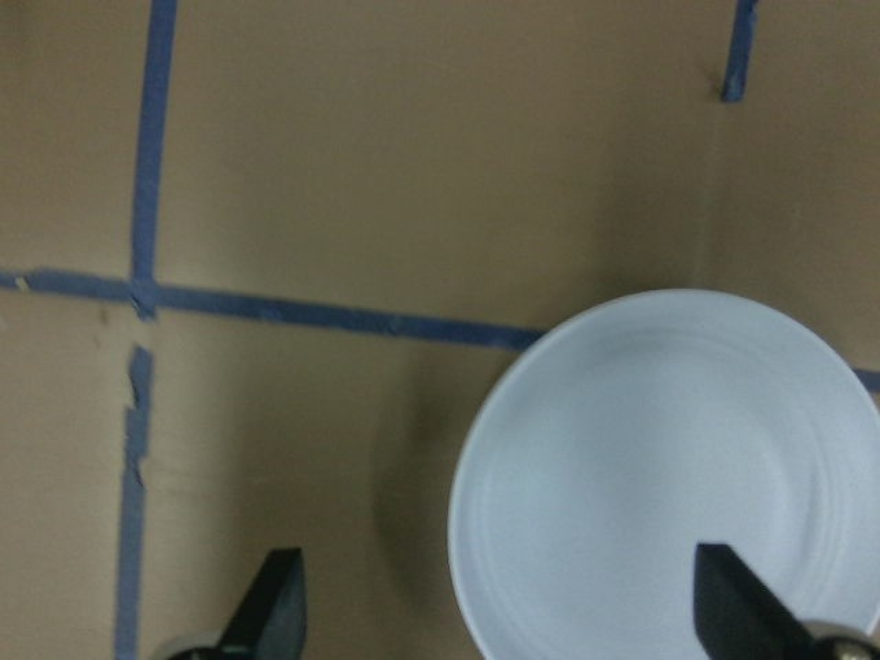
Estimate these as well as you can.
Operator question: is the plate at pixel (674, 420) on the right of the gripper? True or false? True
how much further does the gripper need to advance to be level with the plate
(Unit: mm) 132
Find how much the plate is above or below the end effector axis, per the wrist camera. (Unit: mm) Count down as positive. -3
